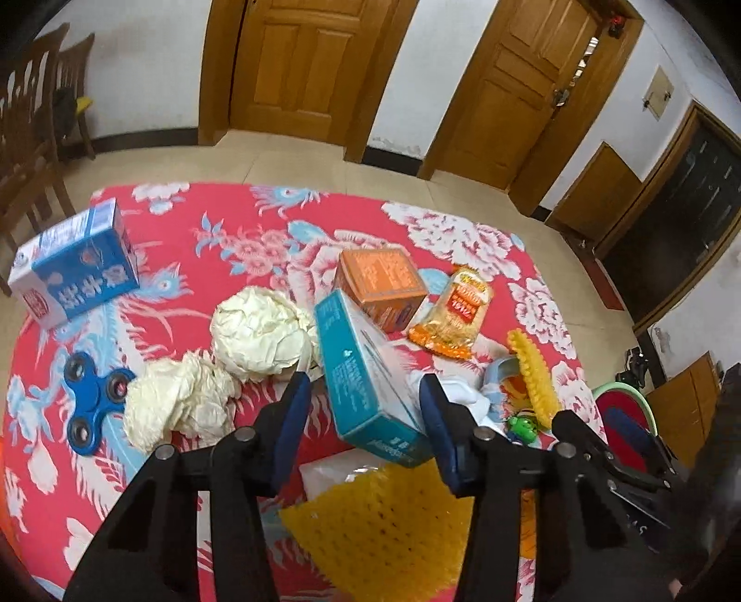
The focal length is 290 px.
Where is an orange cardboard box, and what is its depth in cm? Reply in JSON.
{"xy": [381, 285], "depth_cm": 17.4}
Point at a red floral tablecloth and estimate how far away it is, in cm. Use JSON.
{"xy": [222, 222], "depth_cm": 22.9}
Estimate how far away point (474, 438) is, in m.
0.07
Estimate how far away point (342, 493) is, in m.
0.09
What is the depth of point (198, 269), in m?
0.19
